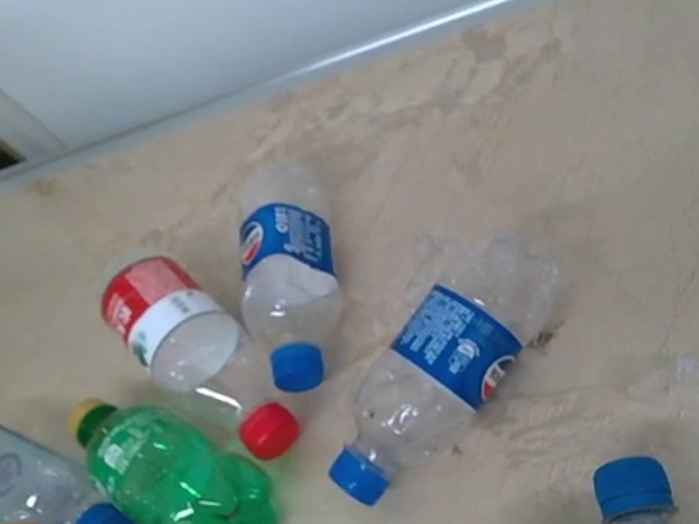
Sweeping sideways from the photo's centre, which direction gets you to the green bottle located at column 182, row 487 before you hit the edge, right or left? left
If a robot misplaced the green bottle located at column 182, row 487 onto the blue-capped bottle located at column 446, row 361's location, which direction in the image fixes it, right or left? left
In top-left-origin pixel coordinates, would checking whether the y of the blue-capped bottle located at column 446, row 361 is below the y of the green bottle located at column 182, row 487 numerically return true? yes
